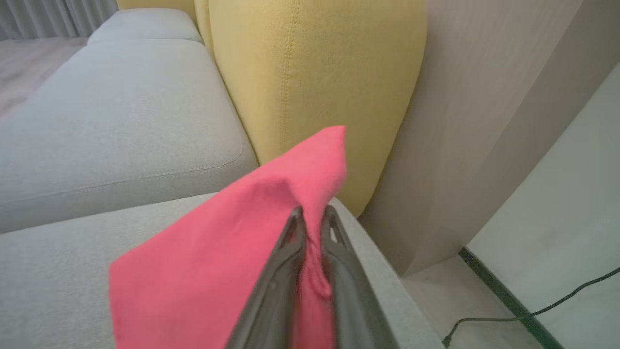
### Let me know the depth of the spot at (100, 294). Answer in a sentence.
The spot at (100, 294) appears at a camera distance of 23.5 cm.

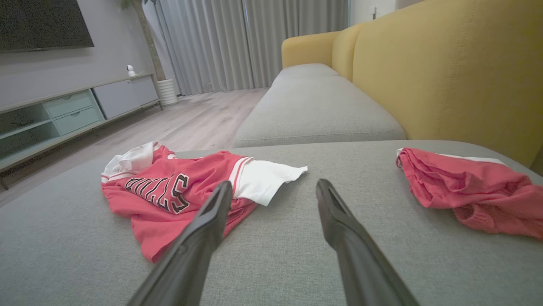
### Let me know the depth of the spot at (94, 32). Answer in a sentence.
The spot at (94, 32) appears at a camera distance of 225.5 cm.

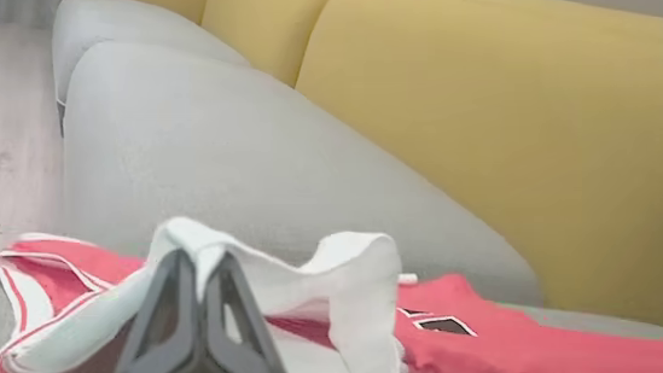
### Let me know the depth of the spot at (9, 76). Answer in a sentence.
The spot at (9, 76) appears at a camera distance of 211.6 cm.

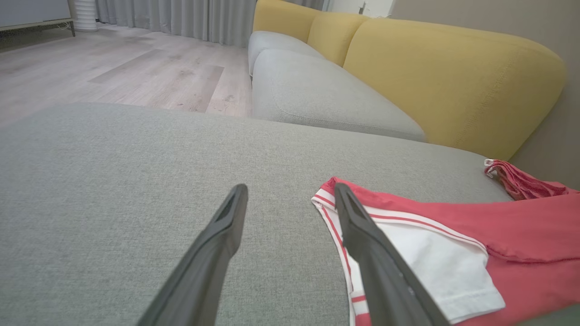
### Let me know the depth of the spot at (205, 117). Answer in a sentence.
The spot at (205, 117) appears at a camera distance of 40.9 cm.

